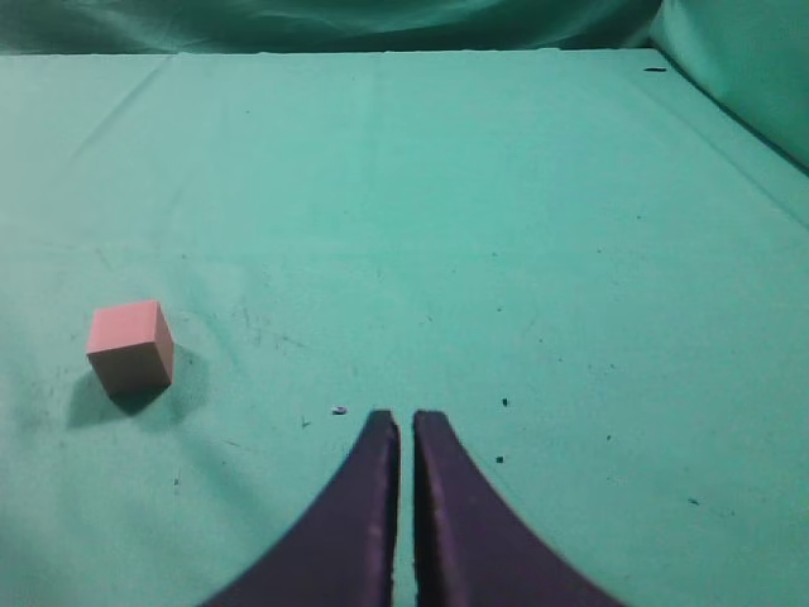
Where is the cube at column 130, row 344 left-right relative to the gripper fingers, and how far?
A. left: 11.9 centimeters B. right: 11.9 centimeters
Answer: A. left: 11.9 centimeters
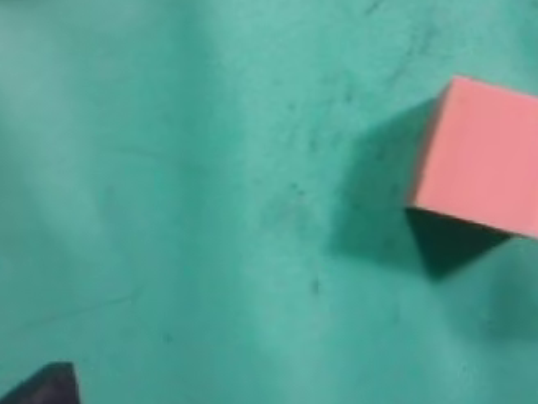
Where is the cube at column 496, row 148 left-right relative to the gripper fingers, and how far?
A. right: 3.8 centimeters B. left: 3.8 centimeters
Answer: A. right: 3.8 centimeters
